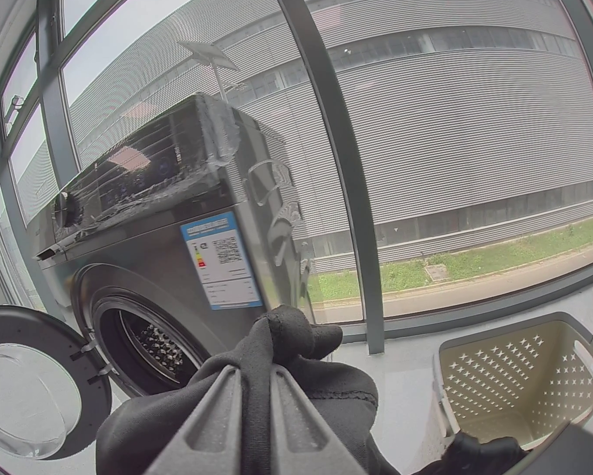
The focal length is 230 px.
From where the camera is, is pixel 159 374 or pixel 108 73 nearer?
pixel 159 374

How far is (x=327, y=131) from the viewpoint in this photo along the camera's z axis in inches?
27.87

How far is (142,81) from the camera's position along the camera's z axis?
2.585ft

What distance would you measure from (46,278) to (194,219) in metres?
0.515

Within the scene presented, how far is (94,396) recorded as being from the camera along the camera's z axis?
1.099ft

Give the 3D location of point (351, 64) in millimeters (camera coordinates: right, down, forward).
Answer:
(207, -577, 663)

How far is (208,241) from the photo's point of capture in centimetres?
22.8

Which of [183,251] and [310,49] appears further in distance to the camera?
[310,49]

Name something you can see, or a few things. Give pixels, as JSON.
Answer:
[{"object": "beige laundry basket", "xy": [527, 372]}]

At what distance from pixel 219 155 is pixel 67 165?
1.513 m

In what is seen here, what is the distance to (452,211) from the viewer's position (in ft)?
2.535

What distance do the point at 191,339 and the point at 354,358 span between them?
0.768 m

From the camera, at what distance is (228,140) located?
221 mm

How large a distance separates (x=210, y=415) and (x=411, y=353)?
973mm

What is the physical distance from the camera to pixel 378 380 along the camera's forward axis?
2.382 feet

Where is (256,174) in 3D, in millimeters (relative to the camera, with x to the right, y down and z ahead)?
(-50, -82, 285)

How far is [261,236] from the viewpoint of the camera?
0.834 feet

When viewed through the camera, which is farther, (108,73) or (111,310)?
(108,73)
